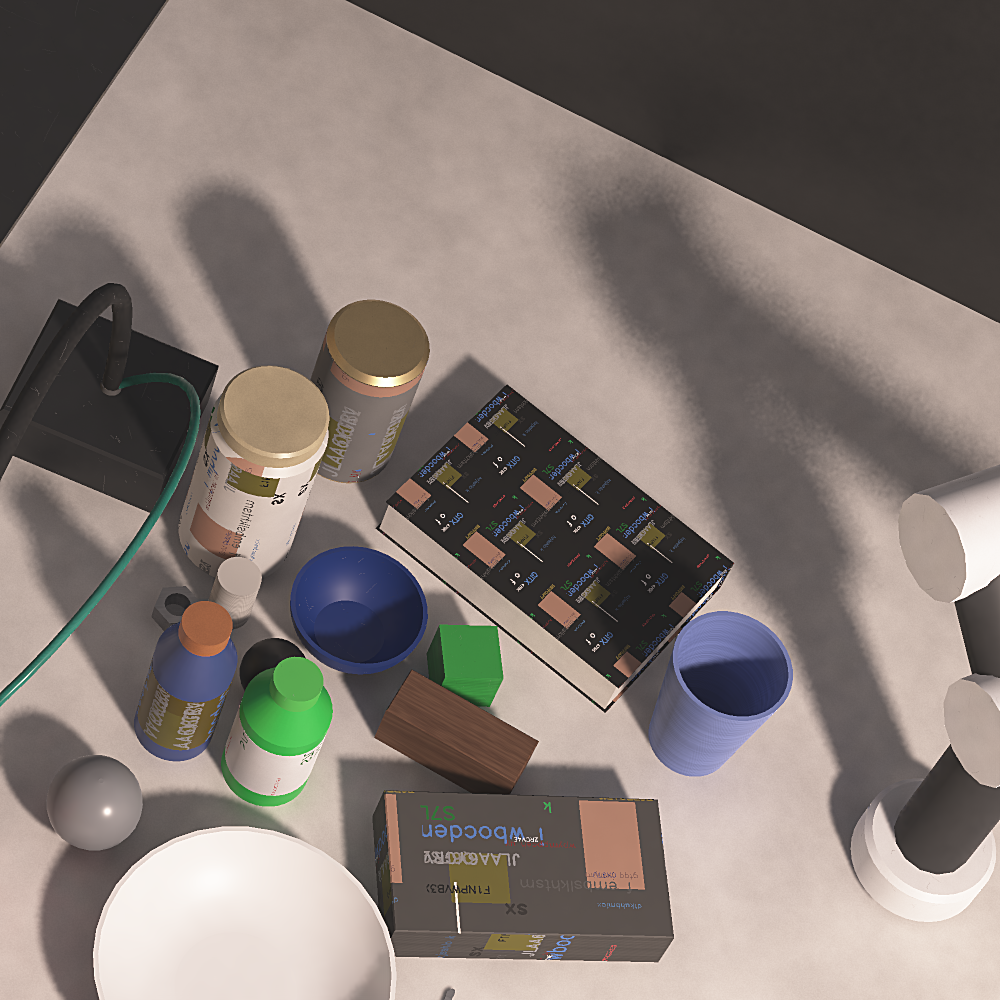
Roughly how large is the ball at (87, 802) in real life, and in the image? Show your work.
Actual size: about 5.6 cm
Edge pixels: (46, 802), (142, 802)
Apparent size = 142 - 46 = 96 px
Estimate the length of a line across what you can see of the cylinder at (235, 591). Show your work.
Actual size: about 2.7 cm
Edge pixels: (213, 584), (254, 598)
Apparent size = sqrt((254 - 213)^2 + (598 - 584)^2) = 43 px
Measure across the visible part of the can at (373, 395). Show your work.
Actual size: about 6.4 cm
Edge pixels: (312, 375), (409, 407)
Apparent size = sqrt((409 - 312)^2 + (407 - 375)^2) = 102 px
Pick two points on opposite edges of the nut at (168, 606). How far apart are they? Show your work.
Actual size: about 2.9 cm
Edge pixels: (155, 620), (187, 588)
Apparent size = sqrt((187 - 155)^2 + (620 - 588)^2) = 45 px
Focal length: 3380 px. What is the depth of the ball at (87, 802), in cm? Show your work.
Depth = focal length * actual size / apparent size = 3380 * 5.6 / 96 = 197.2 cm
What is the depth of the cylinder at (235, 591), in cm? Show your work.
Depth = focal length * actual size / apparent size = 3380 * 2.7 / 43 = 212.2 cm
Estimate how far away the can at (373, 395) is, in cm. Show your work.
Depth = focal length * actual size / apparent size = 3380 * 6.4 / 102 = 212.1 cm
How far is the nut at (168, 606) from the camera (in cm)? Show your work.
Depth = focal length * actual size / apparent size = 3380 * 2.9 / 45 = 217.8 cm
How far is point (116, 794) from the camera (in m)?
1.98
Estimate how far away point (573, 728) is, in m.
2.14
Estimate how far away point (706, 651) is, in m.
2.12
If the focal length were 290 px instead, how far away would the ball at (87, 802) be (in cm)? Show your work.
Depth = focal length * actual size / apparent size = 290 * 5.6 / 96 = 16.9 cm
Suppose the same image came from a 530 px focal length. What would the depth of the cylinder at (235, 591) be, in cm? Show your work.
Depth = focal length * actual size / apparent size = 530 * 2.7 / 43 = 33.3 cm
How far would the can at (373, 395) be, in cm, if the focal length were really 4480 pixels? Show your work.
Depth = focal length * actual size / apparent size = 4480 * 6.4 / 102 = 281.1 cm
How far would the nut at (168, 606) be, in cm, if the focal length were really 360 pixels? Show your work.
Depth = focal length * actual size / apparent size = 360 * 2.9 / 45 = 23.2 cm
